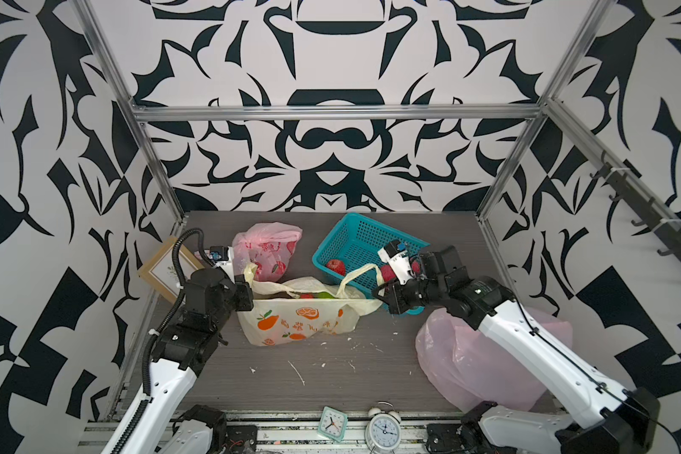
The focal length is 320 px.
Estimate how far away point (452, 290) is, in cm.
57.1
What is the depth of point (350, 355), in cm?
89.0
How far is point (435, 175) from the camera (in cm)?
115.7
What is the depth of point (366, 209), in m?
1.267
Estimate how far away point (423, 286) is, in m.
0.629
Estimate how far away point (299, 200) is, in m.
1.230
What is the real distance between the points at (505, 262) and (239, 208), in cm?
100.5
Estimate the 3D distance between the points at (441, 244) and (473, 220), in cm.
75.6
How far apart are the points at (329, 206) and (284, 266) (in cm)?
36.7
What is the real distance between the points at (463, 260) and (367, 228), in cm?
36.0
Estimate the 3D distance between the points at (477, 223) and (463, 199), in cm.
10.9
